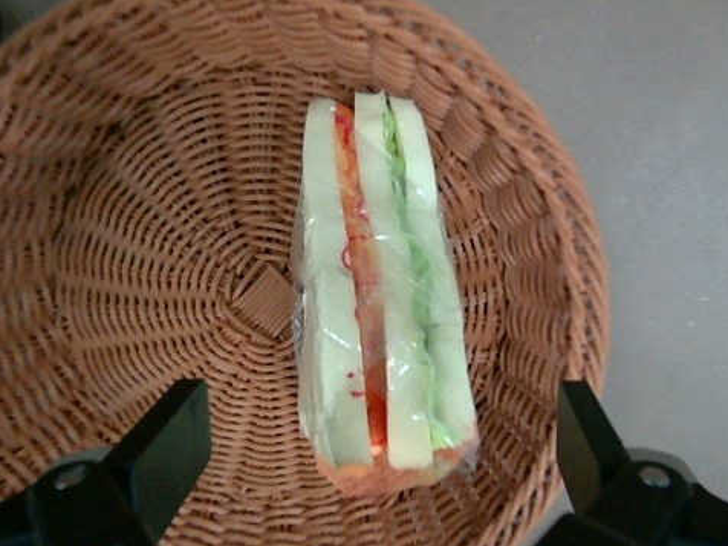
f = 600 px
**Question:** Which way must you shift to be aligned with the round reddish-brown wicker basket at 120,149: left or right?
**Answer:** Left

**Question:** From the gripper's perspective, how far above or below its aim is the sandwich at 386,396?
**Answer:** Down: 16 millimeters

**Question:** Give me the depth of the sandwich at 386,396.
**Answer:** Approximately 194 millimeters

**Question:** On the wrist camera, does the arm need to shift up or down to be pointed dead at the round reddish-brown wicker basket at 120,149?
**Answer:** Up

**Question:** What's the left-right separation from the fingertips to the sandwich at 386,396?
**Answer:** Left: 3 millimeters

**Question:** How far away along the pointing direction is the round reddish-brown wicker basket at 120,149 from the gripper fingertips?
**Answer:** Approximately 124 millimeters

